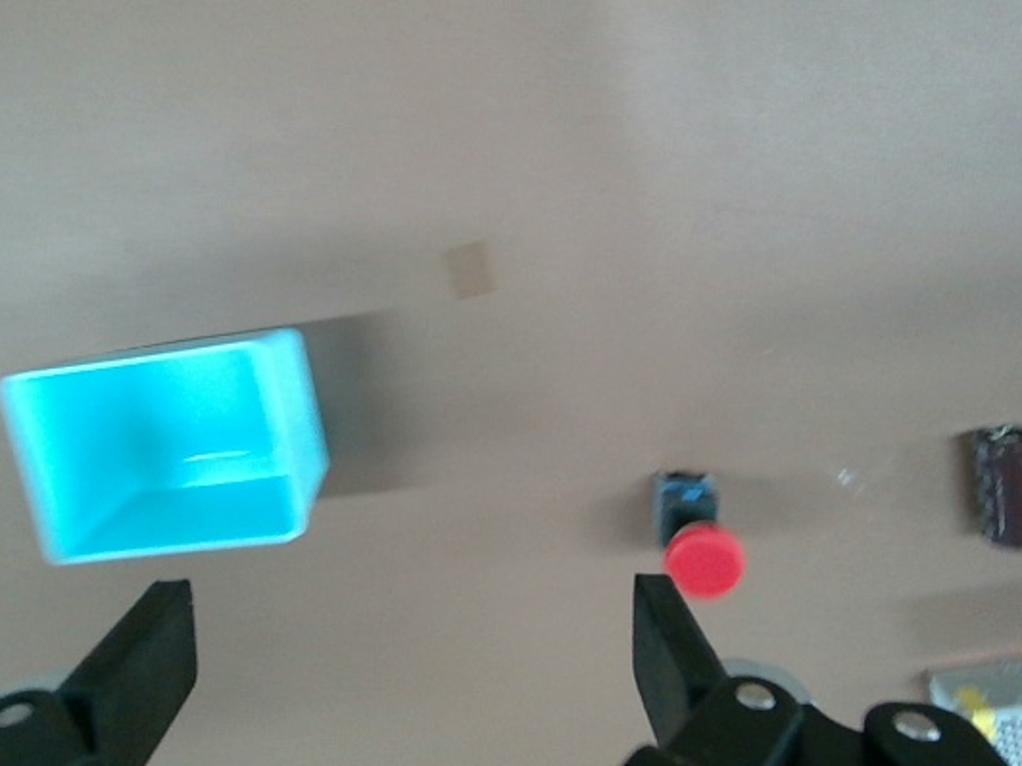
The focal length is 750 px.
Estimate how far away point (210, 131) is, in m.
0.424
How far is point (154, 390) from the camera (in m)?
0.458
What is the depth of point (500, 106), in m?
0.405
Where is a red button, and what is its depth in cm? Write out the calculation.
Position in the image: (704, 555)
Endpoints: (678, 533), (732, 587)
Size in the image = sqrt((732 - 678)**2 + (587 - 533)**2) = 76 px
Actual size ~ 3.8 cm
Distance from the camera = focal length * actual size / size in the image = 750 * 3.8 / 76 = 37.5 cm
